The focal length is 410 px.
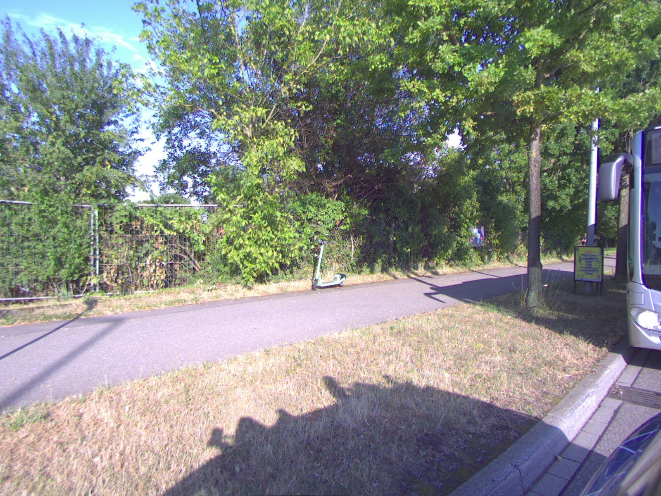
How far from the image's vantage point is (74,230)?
7.79m

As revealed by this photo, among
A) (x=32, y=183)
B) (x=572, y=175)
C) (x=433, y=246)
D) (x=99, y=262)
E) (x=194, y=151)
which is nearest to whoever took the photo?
(x=32, y=183)

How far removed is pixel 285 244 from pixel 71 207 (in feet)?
15.2

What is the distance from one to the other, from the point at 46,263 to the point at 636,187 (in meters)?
9.63

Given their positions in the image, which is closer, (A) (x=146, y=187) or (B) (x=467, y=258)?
(A) (x=146, y=187)

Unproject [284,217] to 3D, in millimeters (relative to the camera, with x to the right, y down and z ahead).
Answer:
(-1117, -709, 9756)

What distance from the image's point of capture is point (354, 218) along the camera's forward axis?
1157cm

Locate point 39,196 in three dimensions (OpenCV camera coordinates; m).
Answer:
(-5.55, -0.94, 7.46)

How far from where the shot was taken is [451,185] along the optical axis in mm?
15073

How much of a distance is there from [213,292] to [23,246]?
145 inches

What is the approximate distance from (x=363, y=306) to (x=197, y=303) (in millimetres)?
3069

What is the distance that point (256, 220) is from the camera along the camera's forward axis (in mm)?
8529

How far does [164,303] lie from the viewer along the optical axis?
7.08 metres

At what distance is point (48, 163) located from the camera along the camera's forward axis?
786cm

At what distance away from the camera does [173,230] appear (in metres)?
9.15

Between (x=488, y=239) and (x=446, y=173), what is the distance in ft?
21.1

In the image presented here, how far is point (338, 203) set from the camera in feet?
36.9

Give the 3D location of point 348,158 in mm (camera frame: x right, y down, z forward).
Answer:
(485, -2387, 11365)

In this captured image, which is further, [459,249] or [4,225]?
[459,249]

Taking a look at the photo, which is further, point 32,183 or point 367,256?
point 367,256

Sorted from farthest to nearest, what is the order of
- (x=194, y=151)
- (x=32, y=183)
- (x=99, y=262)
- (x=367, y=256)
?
(x=367, y=256), (x=194, y=151), (x=99, y=262), (x=32, y=183)

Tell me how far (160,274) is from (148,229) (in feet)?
3.43

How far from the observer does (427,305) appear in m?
8.32
